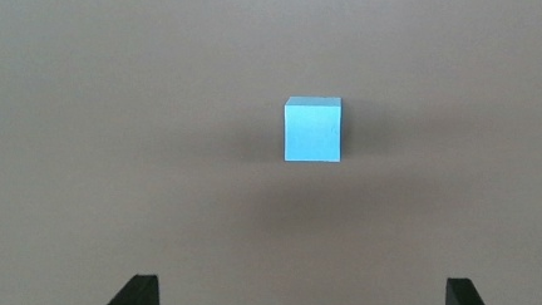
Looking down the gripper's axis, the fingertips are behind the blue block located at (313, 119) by 0.356 metres.
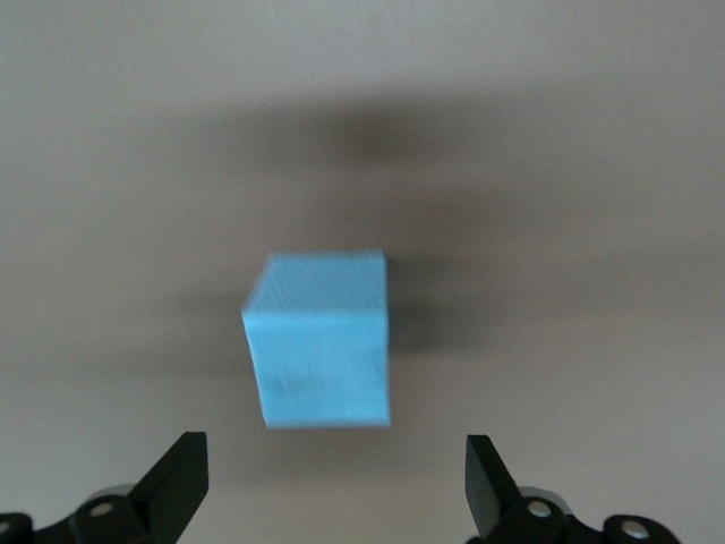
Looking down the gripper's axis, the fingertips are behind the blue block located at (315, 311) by 0.033 metres.
